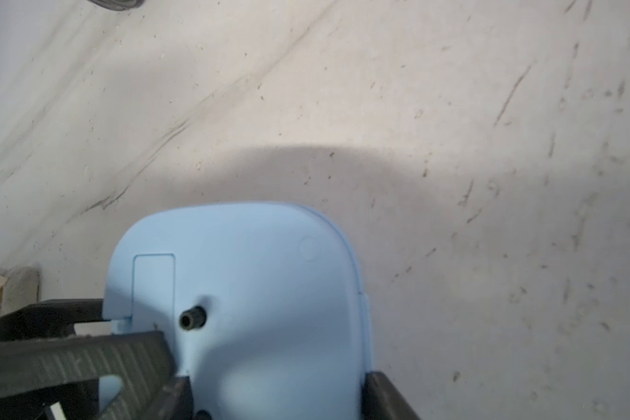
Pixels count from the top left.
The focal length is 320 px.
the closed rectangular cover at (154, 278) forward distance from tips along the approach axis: 2.4 centimetres.
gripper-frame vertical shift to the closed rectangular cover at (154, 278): Up: 2.1 centimetres.
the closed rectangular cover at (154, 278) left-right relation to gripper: Left.
